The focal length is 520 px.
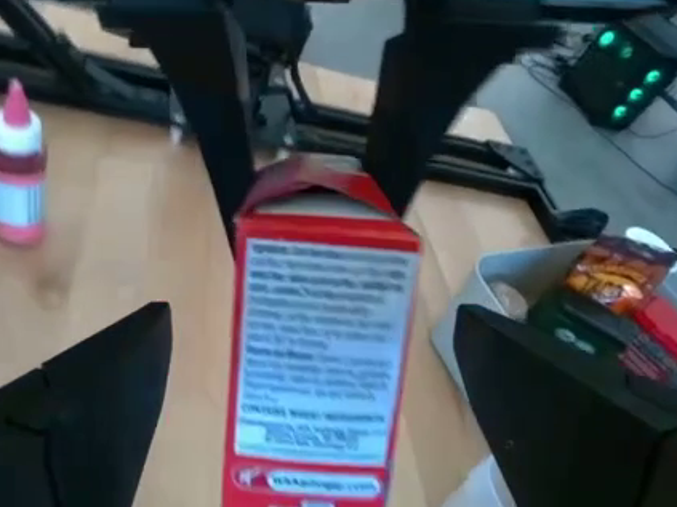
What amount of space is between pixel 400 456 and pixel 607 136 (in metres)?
3.355

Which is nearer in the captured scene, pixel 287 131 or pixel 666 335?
pixel 666 335

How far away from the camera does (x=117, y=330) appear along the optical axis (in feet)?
0.280

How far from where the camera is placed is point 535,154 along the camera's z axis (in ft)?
8.941

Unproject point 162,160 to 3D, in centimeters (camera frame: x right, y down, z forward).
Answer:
(-15.9, -8.4, 45.0)

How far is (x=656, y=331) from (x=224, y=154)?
1.306 feet

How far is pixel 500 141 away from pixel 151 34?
65.9 centimetres

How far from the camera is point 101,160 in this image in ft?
1.381

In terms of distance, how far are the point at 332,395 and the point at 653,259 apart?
378mm

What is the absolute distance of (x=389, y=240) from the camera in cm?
11.5

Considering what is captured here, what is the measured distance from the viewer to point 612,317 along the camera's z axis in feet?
1.325

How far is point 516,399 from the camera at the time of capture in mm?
90

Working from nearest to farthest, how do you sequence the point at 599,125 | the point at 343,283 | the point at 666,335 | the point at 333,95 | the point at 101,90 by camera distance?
the point at 343,283 → the point at 666,335 → the point at 101,90 → the point at 333,95 → the point at 599,125

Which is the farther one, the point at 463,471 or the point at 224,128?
the point at 463,471

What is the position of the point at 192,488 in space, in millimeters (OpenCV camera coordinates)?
(-83, 134, 290)

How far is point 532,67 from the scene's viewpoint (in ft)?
11.590

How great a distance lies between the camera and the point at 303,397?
0.402ft

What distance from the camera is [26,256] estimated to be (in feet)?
1.101

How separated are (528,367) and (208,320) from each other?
306mm

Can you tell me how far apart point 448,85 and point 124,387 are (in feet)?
0.325

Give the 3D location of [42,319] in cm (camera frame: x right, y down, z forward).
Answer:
(-19.0, 4.2, 31.3)

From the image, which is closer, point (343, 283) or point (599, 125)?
point (343, 283)

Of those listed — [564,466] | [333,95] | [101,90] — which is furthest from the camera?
[333,95]
